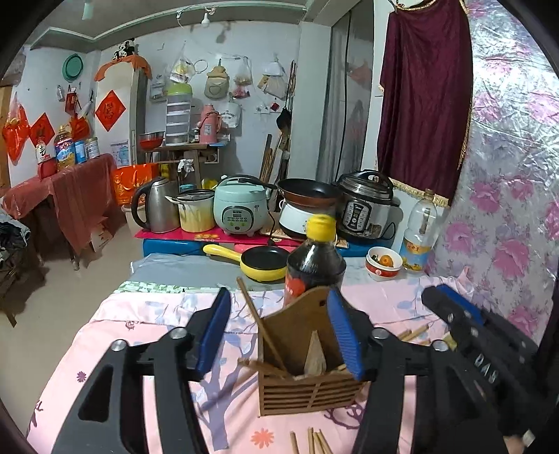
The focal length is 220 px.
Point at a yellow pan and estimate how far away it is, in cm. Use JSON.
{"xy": [260, 264], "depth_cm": 59.4}
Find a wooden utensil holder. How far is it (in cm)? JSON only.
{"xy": [307, 380], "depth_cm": 20.4}
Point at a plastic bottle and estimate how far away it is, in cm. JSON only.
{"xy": [419, 231], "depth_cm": 62.3}
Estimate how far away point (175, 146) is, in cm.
162.6
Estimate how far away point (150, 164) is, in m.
1.470
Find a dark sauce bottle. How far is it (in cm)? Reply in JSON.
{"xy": [315, 258], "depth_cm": 24.7}
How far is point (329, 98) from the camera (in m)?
1.767
